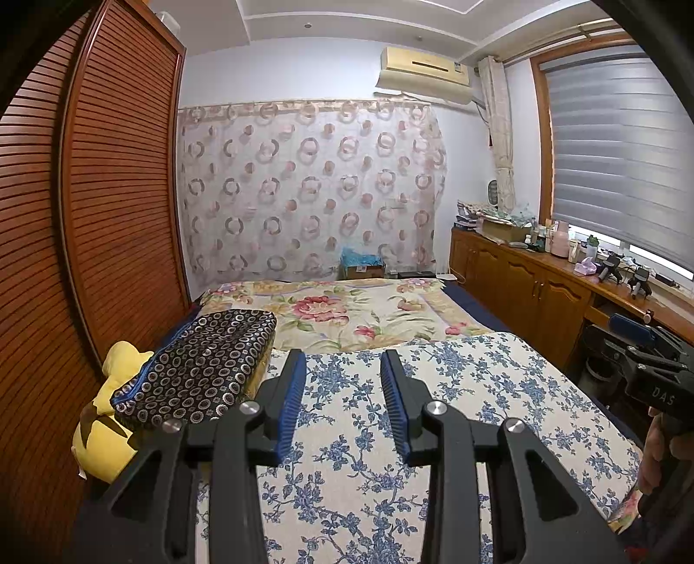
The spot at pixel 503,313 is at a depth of 165 cm.
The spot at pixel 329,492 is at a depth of 23 cm.
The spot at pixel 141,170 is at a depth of 73 cm.
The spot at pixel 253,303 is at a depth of 129 cm.
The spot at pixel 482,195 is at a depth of 220 cm.
